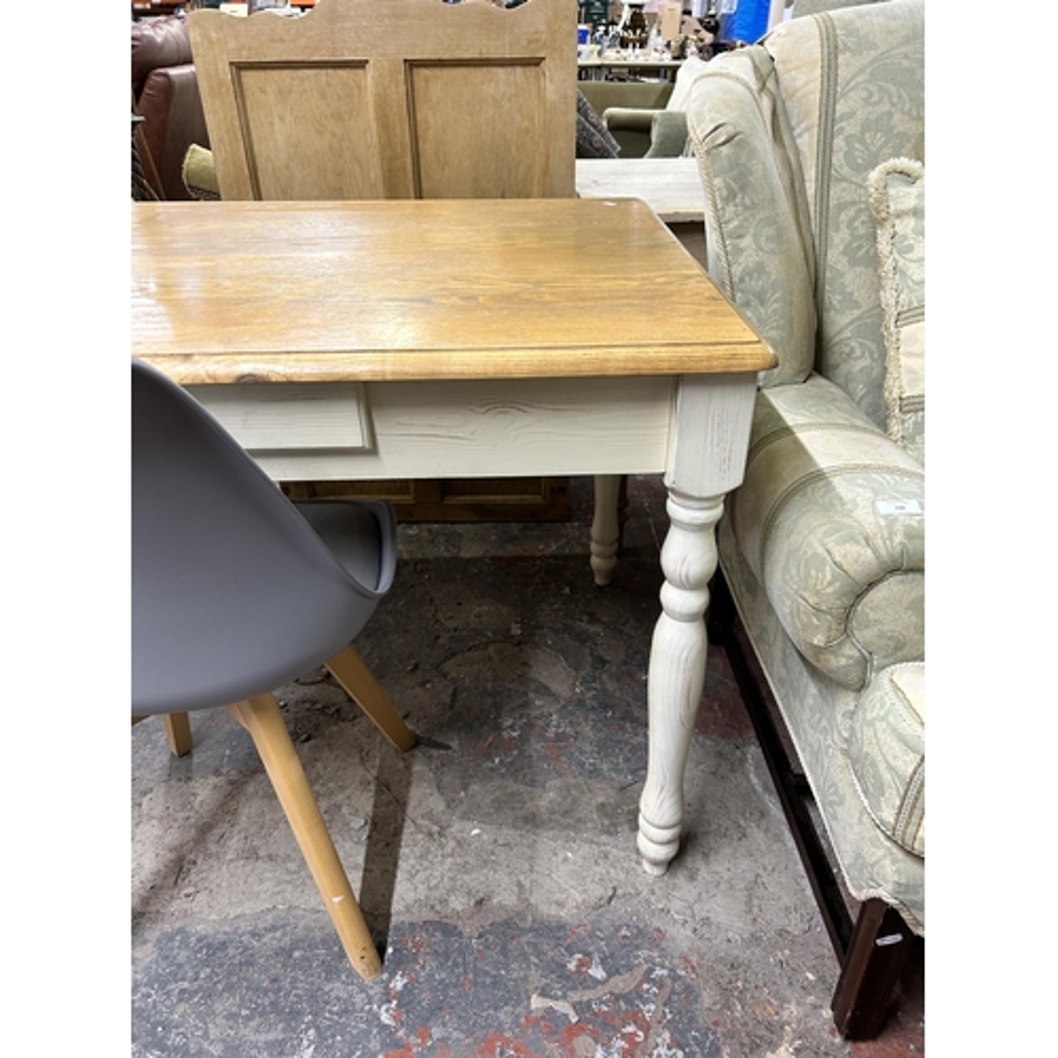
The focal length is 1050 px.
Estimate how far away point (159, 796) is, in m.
1.881
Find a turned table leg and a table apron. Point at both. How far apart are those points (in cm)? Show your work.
Turned table leg: pixel (686, 593), depth ≈ 147.5 cm
Table apron: pixel (451, 426), depth ≈ 133.7 cm
Gap across the image ≈ 38.8 cm
Depth gap = 147.5 − 133.7 = 13.8 cm
Distance = √(gap across the image² + depth gap²) = √(38.8² + 13.8²) = 41.2 cm
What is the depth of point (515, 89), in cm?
218.5
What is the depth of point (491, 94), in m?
2.192
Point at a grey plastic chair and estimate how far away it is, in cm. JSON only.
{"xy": [250, 606], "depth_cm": 124.5}
